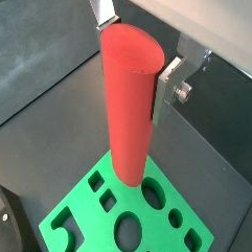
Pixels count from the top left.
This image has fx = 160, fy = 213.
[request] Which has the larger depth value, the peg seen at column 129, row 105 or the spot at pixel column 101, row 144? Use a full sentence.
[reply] Between the peg seen at column 129, row 105 and the spot at pixel column 101, row 144, the greater distance from the camera belongs to the spot at pixel column 101, row 144.
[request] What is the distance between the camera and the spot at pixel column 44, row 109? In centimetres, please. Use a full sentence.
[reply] Along the camera's viewing axis, the spot at pixel column 44, row 109 is 46.9 centimeters out.
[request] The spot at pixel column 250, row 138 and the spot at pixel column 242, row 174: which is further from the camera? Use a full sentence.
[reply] Of the pair the spot at pixel column 250, row 138 and the spot at pixel column 242, row 174, the one farther out is the spot at pixel column 242, row 174.
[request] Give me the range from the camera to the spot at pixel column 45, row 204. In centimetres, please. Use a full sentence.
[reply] From the look of it, the spot at pixel column 45, row 204 is 36.4 centimeters from the camera.
